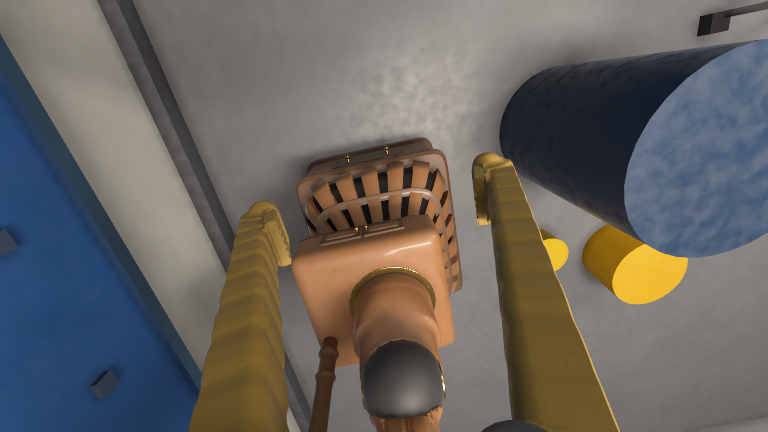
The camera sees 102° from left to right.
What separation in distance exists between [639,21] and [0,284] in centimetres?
198.9

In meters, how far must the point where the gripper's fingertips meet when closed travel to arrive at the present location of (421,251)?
0.496

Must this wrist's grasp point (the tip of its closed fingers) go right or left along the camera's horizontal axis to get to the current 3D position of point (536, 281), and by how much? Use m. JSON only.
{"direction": "right", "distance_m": 0.052}

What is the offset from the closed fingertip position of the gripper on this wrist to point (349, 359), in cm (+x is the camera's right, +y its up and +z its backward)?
(-8.6, -39.0, -58.9)

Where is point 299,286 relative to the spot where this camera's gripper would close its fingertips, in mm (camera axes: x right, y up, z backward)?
(-196, -179, -506)

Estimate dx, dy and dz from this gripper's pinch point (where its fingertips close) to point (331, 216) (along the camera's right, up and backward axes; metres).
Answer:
(-0.151, -0.012, -0.689)

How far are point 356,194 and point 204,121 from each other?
77.7cm

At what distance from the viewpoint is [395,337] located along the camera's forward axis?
0.605 metres

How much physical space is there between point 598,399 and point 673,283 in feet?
6.097

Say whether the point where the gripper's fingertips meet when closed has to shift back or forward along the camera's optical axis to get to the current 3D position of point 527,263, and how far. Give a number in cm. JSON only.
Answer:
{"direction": "back", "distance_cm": 12.9}

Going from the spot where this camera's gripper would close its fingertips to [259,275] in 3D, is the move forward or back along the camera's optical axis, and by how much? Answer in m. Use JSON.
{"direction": "back", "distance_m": 0.095}

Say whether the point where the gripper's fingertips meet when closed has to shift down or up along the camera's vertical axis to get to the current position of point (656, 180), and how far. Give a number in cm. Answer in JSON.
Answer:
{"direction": "up", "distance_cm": 6.8}

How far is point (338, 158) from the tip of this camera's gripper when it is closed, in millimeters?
1045

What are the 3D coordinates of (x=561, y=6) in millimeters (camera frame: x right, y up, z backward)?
(664, 784, -1162)

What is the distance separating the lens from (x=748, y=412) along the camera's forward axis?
2.120 m

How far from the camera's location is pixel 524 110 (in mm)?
1134

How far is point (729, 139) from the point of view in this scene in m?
0.660

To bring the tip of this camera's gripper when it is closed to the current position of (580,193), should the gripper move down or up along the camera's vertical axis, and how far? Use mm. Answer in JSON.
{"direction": "up", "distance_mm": 53}

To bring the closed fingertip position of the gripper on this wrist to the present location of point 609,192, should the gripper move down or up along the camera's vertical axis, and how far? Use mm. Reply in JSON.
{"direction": "up", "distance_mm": 46}

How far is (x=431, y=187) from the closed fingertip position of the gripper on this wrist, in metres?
0.742
